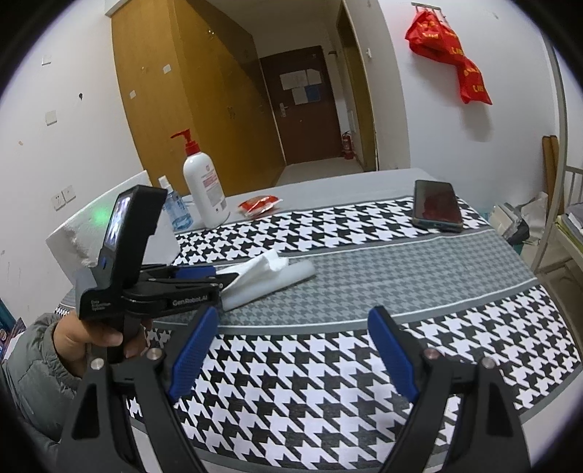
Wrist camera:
Estimate how far the spot at pixel (222, 323) lies from the spot at pixel (155, 177) in the physical scene.
=> 67.0 inches
The spot at pixel (221, 422) is less than 3 inches from camera, true?
=> no
How far does the spot at pixel (304, 193) lie from the point of view of this shot?
=> 17.7 inches
what depth is the spot at pixel (451, 324) at
=> 5.8 inches
